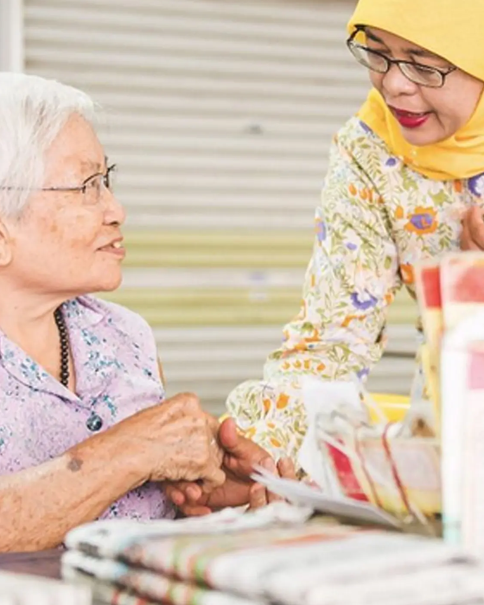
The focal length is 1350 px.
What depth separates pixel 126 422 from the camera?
2.17 metres

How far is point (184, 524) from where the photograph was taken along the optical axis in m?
1.59

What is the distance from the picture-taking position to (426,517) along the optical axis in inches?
59.4

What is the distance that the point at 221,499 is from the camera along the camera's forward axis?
2.33 m

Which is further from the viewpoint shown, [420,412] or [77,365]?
[77,365]

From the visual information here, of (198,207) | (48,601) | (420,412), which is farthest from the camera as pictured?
(198,207)

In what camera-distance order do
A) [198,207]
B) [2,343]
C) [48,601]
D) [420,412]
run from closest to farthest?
1. [48,601]
2. [420,412]
3. [2,343]
4. [198,207]

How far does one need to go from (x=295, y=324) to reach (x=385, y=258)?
22cm

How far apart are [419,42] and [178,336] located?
13.0 ft

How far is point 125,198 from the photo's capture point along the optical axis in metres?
6.15

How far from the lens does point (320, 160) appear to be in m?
6.65

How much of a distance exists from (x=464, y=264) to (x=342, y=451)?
0.29 m

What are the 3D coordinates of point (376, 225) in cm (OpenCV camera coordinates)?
(27, -15, 266)

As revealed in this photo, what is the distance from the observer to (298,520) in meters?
1.63

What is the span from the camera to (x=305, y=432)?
7.89ft

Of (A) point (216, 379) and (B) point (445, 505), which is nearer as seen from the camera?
(B) point (445, 505)

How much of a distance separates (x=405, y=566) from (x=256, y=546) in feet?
0.56

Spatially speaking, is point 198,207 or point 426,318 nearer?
point 426,318

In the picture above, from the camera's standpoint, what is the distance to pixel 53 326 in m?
2.42

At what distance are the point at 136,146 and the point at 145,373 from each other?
12.3 ft

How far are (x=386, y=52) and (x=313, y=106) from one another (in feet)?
13.6

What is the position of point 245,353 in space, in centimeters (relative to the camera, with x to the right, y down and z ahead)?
(2, 24, 639)

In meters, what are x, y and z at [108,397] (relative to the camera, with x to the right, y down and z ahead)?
(-0.24, 0.17, 2.40)
